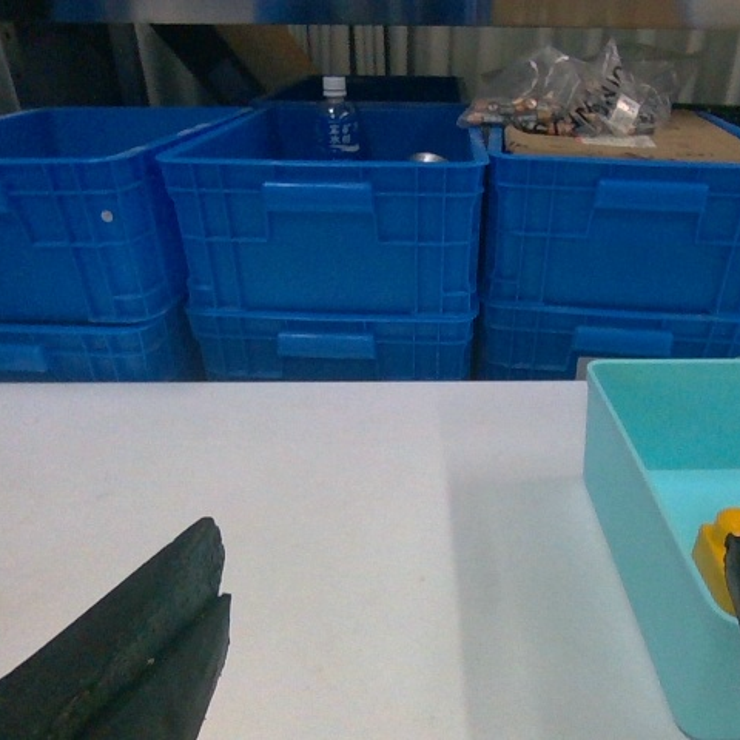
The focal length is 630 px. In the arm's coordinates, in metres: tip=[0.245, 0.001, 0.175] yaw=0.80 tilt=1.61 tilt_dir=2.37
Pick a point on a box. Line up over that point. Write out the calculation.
Box: at (639, 540)
Spot straight below the gripper: below the image
Offset right in the image ≈ 0.111 m
Offset up in the image ≈ 0.197 m
Image right, in the arm's axes = (cos(yaw), sin(yaw)) = (cos(0.80), sin(0.80)) = (0.697, 0.717)
Image up, in the arm's axes = (-sin(yaw), cos(yaw)) = (-0.717, 0.697)
Move = offset right · image right + offset up · image up = 0.111 · (0.697, 0.717) + 0.197 · (-0.717, 0.697) = (-0.064, 0.217) m
Target = tip + move = (0.245, 0.001) + (-0.064, 0.217) = (0.181, 0.218) m
Length of the move = √((-0.064)² + 0.217²) = 0.226 m
Already lined up (within 0.02 m)? 0.226 ≥ 0.02, so no
